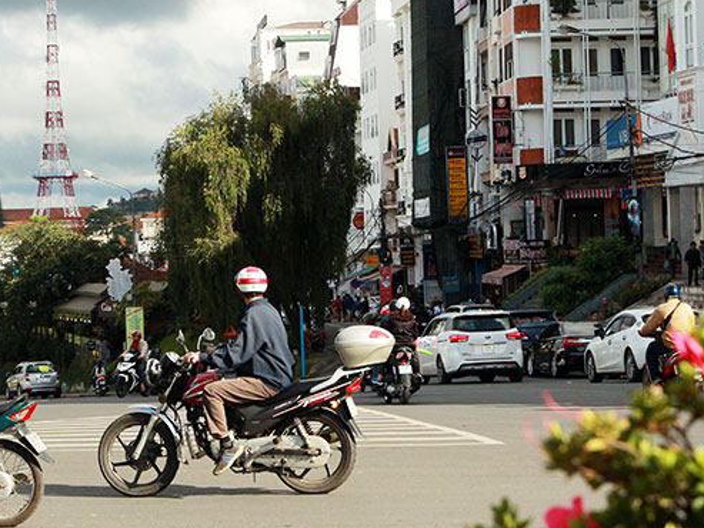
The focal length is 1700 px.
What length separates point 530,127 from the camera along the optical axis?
229 ft

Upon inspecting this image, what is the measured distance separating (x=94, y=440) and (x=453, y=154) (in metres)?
60.5

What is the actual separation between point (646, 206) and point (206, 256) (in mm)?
17636

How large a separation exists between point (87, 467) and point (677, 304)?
20.2 feet

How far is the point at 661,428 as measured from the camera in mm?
3000

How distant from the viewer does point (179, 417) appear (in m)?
13.2

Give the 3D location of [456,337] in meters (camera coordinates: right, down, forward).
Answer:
(2.09, 1.47, 34.30)

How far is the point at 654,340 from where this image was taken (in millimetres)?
21454

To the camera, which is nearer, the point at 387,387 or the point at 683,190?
the point at 387,387

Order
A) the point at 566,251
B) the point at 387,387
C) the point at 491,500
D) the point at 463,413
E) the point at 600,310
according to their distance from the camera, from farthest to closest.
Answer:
the point at 566,251, the point at 600,310, the point at 387,387, the point at 463,413, the point at 491,500

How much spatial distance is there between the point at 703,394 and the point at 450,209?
251ft

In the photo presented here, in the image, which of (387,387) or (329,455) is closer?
(329,455)

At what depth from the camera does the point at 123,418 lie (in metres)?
13.3

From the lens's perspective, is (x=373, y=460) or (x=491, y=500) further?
(x=373, y=460)

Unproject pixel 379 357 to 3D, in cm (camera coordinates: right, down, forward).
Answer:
(23, 79, 1437)

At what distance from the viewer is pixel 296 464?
42.4 ft

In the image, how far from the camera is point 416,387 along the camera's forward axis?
26.8m

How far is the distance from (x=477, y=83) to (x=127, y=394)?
3697cm

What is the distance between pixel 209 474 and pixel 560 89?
5556 cm

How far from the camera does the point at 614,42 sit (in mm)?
68705

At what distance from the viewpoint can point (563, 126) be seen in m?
69.7

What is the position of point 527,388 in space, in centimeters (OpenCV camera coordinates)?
(312, 222, 3044)

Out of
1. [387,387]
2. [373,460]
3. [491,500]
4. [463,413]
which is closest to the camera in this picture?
[491,500]
